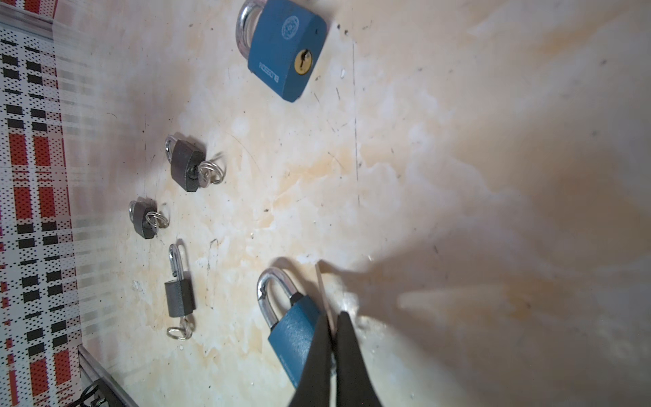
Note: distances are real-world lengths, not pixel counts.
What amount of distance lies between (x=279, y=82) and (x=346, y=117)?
0.04 metres

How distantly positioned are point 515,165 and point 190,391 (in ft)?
0.98

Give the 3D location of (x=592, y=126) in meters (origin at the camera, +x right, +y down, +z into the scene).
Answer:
(0.073, -0.019, 0.063)

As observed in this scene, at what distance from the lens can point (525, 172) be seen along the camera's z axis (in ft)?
0.23

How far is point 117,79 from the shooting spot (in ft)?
0.96

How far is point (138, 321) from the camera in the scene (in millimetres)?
293

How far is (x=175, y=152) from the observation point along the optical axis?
0.18m

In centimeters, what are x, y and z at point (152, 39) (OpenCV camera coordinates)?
(-17.7, -14.9, 22.6)

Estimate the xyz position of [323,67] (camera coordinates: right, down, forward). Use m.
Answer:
(-0.003, -0.061, 0.112)

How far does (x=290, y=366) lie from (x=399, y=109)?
0.306ft

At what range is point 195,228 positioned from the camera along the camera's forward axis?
0.19 meters

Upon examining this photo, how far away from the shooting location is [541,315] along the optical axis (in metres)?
0.07

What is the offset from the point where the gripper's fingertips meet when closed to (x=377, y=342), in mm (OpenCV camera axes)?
(23, 10, 9)

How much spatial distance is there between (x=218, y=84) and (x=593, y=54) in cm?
18.8

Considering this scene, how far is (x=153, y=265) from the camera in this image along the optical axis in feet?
0.83

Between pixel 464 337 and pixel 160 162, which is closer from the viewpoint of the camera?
pixel 464 337

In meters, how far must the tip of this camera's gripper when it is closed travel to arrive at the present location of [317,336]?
0.01

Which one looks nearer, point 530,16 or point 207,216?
point 530,16

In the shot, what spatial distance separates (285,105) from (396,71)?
0.06 meters

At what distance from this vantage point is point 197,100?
0.597 feet

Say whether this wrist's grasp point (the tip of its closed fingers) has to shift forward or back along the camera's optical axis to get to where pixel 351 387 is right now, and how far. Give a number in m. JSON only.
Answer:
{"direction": "back", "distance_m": 0.033}

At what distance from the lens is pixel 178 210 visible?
0.21 meters

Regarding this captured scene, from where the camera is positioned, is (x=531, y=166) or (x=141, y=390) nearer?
(x=531, y=166)

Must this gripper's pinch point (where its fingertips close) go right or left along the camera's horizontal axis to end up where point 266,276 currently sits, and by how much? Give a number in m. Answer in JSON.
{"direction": "left", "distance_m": 0.037}

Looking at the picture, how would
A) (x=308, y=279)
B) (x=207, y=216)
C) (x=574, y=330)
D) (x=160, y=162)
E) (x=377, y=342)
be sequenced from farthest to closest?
(x=160, y=162) → (x=207, y=216) → (x=308, y=279) → (x=377, y=342) → (x=574, y=330)

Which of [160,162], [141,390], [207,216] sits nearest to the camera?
[207,216]

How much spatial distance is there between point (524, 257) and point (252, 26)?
17.4cm
